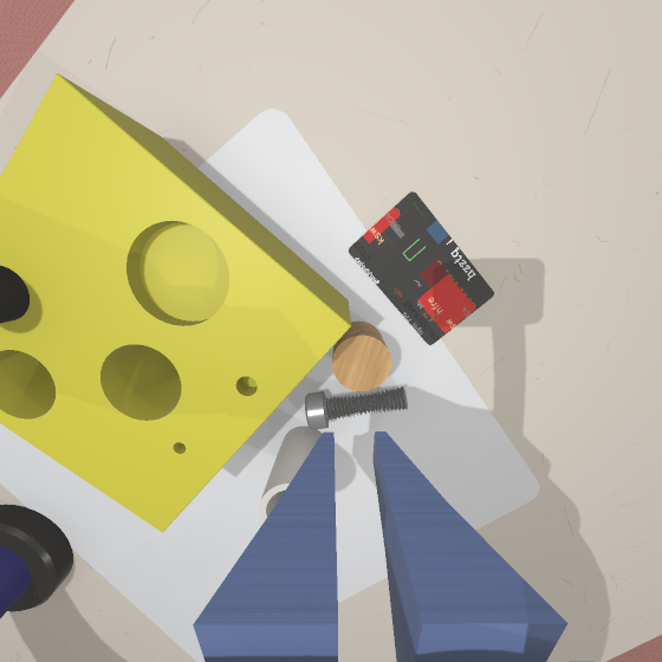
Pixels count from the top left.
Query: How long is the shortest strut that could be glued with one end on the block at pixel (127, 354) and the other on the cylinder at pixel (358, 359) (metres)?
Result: 0.009
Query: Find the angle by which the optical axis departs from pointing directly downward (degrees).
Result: 14
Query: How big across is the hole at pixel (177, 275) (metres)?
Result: 0.045
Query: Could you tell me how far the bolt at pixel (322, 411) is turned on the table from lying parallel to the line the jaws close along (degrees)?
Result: 10
